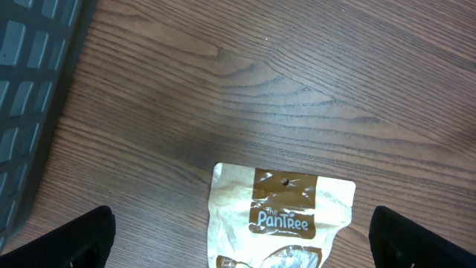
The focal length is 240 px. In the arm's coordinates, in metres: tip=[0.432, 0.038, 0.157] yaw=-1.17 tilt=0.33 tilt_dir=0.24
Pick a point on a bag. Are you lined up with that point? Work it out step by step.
Bag: at (281, 211)
Going straight down, the gripper lands at: (228, 147)
Gap right in the image ≈ 0.059 m
Gap up in the image ≈ -0.073 m
Image right, in the arm's axes = (cos(yaw), sin(yaw)) = (cos(-1.17), sin(-1.17)) = (0.390, -0.921)
Image up, in the arm's axes = (-sin(yaw), cos(yaw)) = (0.921, 0.390)
Move = gap right × image right + gap up × image up = 0.059 × (0.390, -0.921) + (-0.073) × (0.921, 0.390) = (-0.044, -0.083) m
Goal = tip + move = (0.432, 0.038) + (-0.044, -0.083) = (0.388, -0.045) m
Distance to move = √((-0.044)² + (-0.083)²) = 0.094 m
Lined up (within 0.02 m)? 0.094 ≥ 0.02, so no
